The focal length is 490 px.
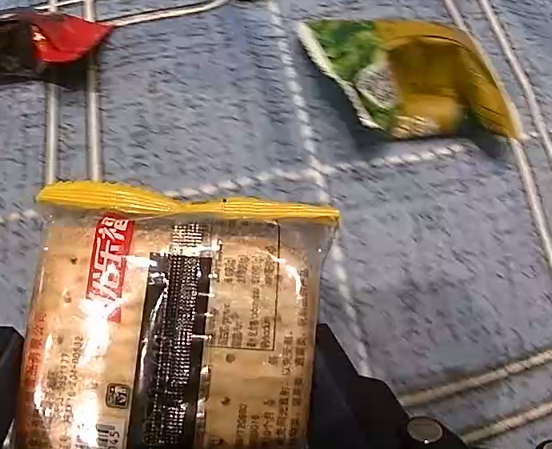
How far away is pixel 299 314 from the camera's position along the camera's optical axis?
0.11 m

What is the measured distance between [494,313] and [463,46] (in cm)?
7.6

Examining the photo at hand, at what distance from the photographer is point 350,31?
142 millimetres

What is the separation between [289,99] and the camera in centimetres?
15.1

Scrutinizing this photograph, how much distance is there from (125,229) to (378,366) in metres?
0.07

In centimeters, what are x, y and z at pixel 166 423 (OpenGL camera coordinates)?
(-2.2, -4.3, -9.8)

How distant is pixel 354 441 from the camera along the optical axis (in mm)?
85

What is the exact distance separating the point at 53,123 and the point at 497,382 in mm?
159

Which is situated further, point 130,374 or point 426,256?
point 426,256

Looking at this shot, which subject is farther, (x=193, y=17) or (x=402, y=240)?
(x=193, y=17)

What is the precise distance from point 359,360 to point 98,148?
99 mm

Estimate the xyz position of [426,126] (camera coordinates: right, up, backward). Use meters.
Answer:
(0.047, 0.029, -0.144)

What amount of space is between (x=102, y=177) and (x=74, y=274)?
44 millimetres

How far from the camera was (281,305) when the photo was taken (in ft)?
0.36

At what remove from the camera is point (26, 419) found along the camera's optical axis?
0.09 meters

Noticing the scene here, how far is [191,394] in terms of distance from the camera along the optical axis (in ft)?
0.33

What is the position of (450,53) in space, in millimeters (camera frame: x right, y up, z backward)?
(53, 48, -132)

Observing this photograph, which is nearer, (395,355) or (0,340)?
(0,340)

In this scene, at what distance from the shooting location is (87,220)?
0.11 metres

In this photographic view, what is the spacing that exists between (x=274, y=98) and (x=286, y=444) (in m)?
0.10

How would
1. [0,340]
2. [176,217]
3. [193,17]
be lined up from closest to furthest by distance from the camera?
1. [0,340]
2. [176,217]
3. [193,17]

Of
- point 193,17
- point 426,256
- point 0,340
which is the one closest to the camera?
point 0,340

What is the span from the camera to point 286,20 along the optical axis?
0.530 feet
